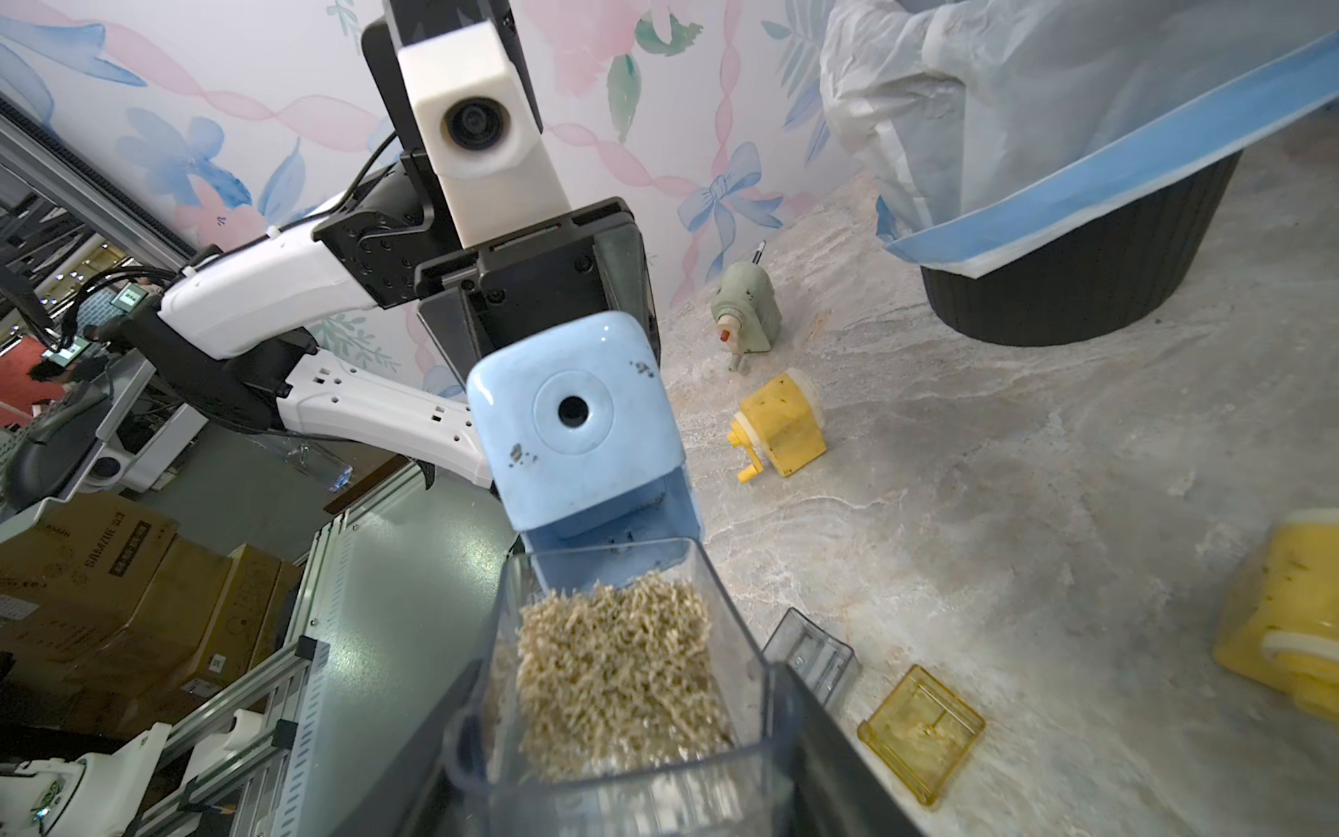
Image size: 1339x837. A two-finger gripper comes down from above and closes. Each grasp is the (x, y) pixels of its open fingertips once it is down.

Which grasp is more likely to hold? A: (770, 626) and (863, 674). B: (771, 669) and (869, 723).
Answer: A

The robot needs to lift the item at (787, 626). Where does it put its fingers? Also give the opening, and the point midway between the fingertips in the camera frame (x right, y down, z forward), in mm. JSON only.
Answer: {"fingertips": [[805, 587], [822, 700]], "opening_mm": 77, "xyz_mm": [134, 160, 363]}

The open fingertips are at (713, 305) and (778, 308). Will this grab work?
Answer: Yes

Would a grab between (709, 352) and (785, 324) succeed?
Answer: No

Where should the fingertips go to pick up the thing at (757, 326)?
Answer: [[706, 322], [778, 294]]

